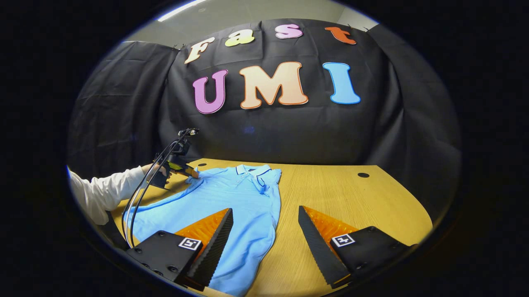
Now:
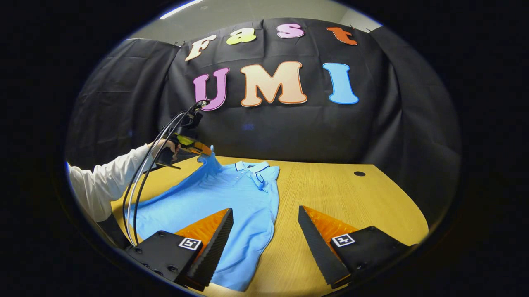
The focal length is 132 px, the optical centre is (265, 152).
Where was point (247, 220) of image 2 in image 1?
[247, 226]
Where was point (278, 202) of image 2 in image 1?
[280, 206]
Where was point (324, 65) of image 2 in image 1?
[324, 65]
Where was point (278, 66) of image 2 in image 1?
[278, 67]
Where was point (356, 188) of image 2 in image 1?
[359, 190]
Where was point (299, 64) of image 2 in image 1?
[298, 64]
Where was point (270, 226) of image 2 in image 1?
[272, 231]
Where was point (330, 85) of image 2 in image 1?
[331, 85]
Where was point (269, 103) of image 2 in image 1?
[269, 105]
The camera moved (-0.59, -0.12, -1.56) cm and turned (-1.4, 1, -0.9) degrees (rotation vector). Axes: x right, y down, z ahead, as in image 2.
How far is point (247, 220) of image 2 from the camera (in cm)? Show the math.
In image 1: (247, 226)
Lens distortion: too large to triangulate
Depth by eye ≈ 27.9 cm
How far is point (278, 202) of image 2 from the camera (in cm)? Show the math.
In image 1: (280, 206)
Lens distortion: too large to triangulate
Depth by eye ≈ 35.3 cm
